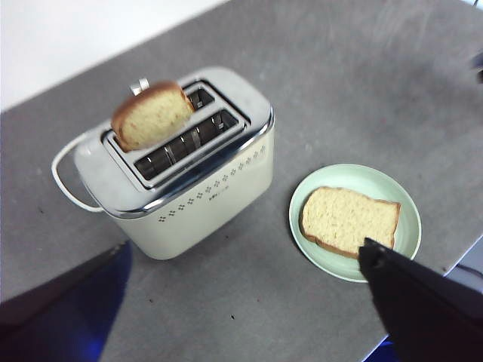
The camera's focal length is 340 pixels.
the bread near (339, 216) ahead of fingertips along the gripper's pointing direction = 36.9 centimeters
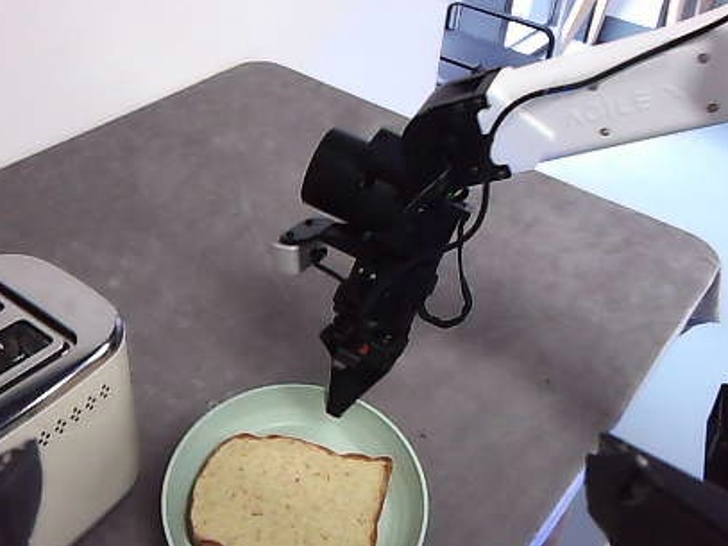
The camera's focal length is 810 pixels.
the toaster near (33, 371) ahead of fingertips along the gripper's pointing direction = 36.1 centimeters
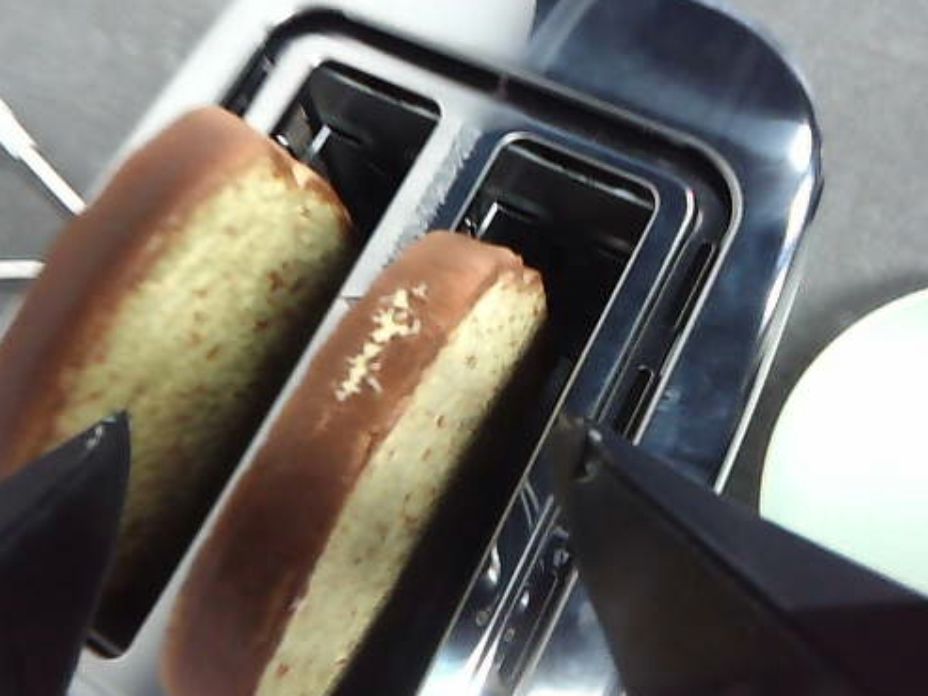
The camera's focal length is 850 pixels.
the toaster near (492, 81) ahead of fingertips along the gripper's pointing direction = 9.6 centimeters
